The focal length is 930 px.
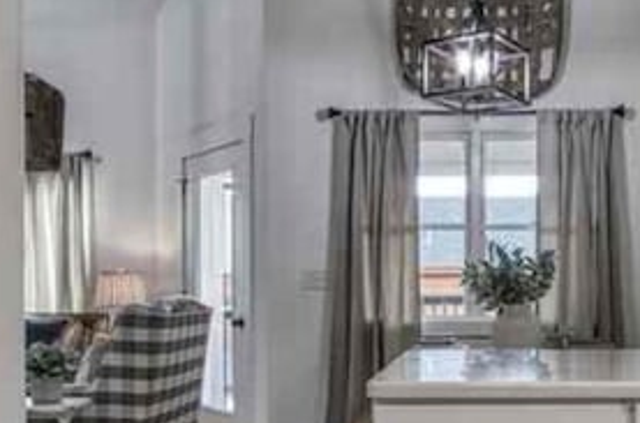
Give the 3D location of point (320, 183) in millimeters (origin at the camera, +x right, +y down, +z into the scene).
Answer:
(9, -150, 5360)

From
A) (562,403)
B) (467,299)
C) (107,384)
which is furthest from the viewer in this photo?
(467,299)

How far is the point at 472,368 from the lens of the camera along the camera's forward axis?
203 centimetres

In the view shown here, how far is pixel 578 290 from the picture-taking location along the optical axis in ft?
16.2

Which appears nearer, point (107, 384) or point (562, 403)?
point (562, 403)

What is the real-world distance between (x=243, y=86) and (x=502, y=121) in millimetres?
1576

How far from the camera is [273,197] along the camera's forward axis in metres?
5.37

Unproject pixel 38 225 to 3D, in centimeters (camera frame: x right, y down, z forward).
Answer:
(-195, 12, 688)

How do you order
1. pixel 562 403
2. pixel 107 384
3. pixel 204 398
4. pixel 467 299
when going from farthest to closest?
1. pixel 204 398
2. pixel 467 299
3. pixel 107 384
4. pixel 562 403

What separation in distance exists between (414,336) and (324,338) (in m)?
0.52

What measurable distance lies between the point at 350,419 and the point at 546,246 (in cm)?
144

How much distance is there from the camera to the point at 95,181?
7107mm

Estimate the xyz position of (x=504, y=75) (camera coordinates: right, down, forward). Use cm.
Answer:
(76, -56, 385)

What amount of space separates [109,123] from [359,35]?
98.8 inches

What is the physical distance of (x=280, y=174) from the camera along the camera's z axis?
5.38 meters

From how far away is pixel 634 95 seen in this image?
16.7ft

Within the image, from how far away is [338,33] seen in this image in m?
5.41

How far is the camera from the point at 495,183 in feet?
17.2

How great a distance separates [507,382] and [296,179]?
3.72 m

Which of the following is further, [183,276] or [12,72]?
[183,276]

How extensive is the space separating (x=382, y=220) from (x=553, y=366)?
10.3 ft

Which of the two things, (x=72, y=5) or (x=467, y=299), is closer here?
(x=467, y=299)

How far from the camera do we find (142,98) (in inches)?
286
